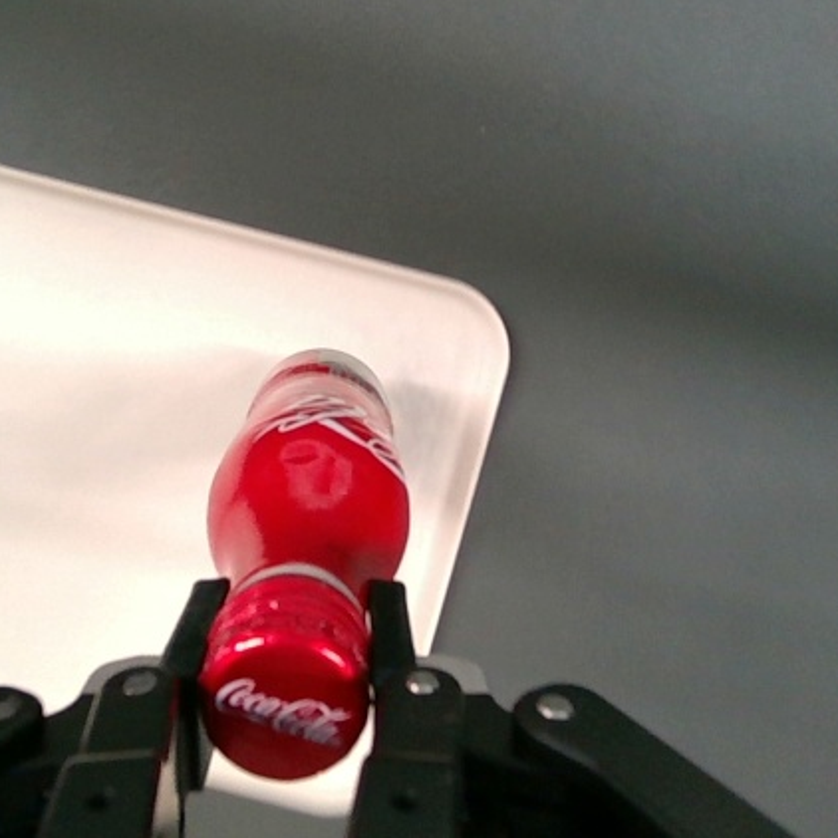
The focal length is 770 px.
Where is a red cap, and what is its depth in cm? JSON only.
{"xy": [284, 668], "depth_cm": 11.3}
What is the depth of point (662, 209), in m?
0.357
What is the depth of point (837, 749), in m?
0.371
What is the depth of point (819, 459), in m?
0.363
